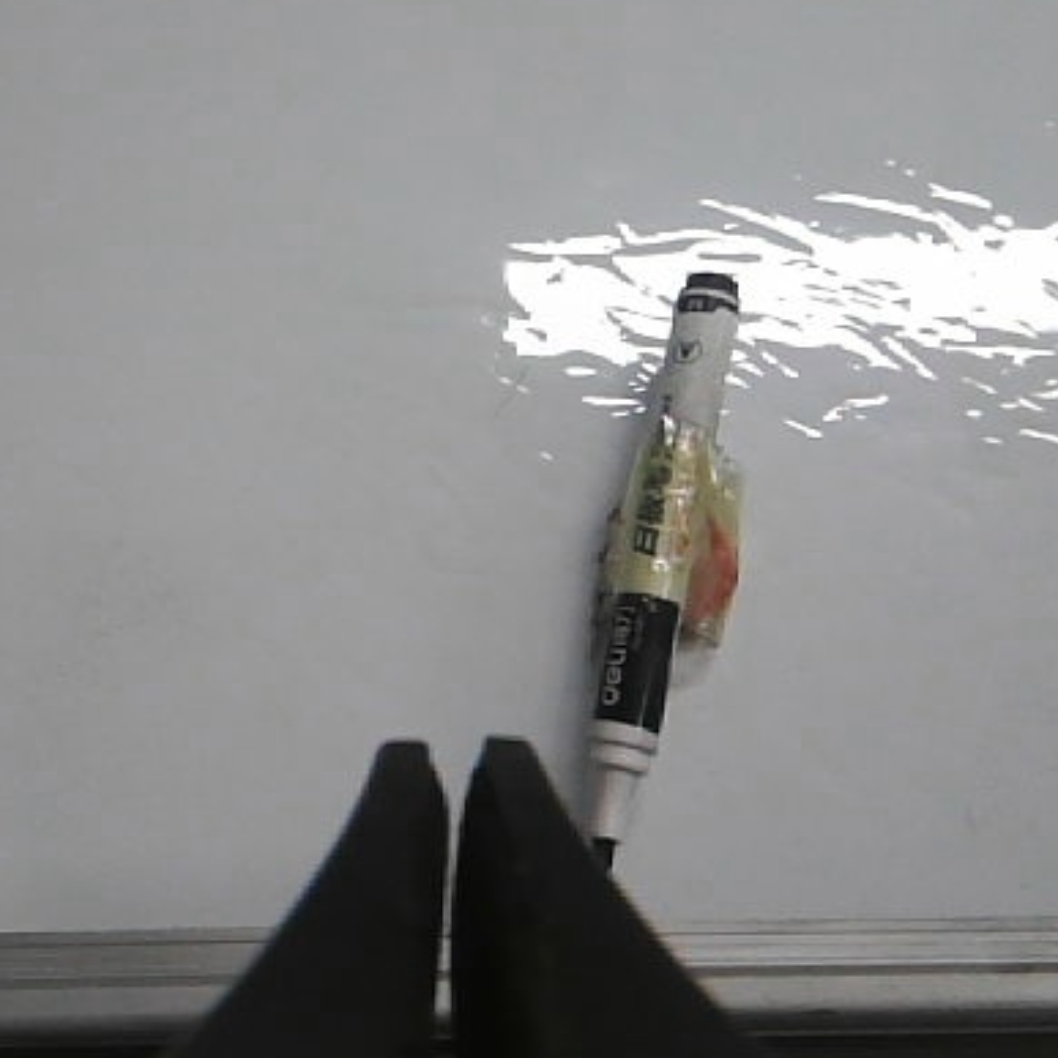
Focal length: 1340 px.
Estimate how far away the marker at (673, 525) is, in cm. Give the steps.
Actual size ≈ 11.0 cm
Edge pixels: (655, 754), (694, 274)
Size in the image = √((694 − 655)² + (754 − 274)²) = 482 px
Distance = focal length × actual size ÷ size in the image = 1340 × 11.0 ÷ 482 = 30.6 cm
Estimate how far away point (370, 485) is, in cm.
32.0
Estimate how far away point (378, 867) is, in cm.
8.9
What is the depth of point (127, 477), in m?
0.319
